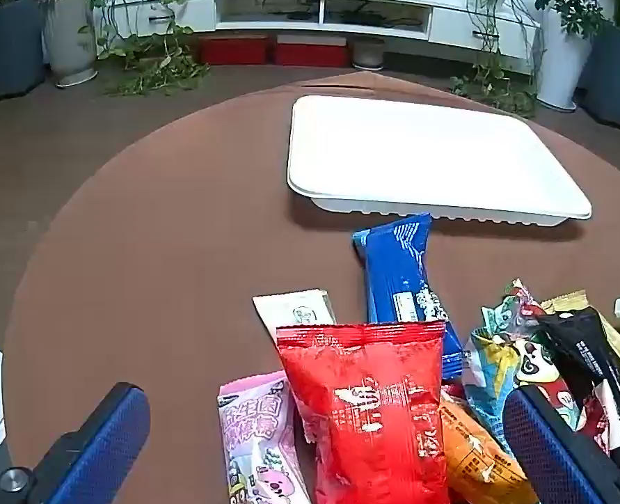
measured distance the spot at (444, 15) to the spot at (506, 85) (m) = 0.47
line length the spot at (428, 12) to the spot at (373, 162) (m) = 1.76
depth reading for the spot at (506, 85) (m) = 1.89
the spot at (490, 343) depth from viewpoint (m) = 0.22
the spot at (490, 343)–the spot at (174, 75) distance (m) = 2.14
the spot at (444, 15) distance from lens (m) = 1.76
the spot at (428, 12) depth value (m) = 1.78
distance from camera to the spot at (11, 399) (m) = 0.23
